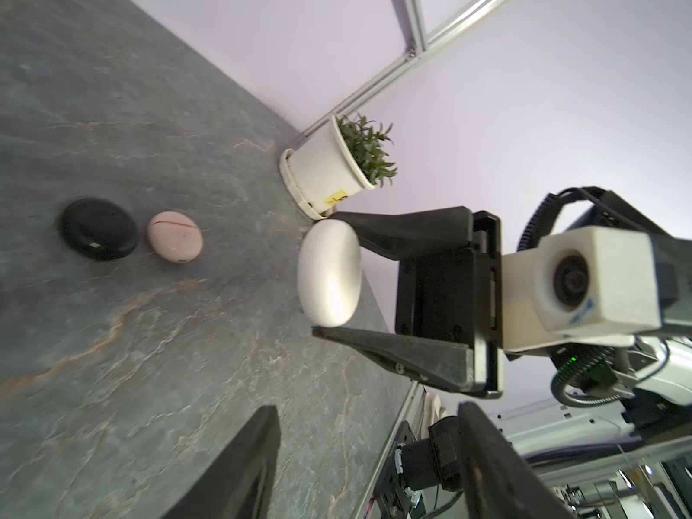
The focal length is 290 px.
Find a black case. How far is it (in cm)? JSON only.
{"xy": [98, 229], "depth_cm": 22.2}
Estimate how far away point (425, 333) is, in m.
0.19
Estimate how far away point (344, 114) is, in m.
0.86
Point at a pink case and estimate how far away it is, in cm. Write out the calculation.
Pixel: (175, 242)
Edges: (164, 259), (186, 215)
Size in the image = √((186 - 164)² + (259 - 215)²) = 49 px
True size ≈ 4.7 cm
Distance = focal length · true size / size in the image = 290 · 4.7 / 49 = 27.8 cm
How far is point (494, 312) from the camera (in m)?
0.16
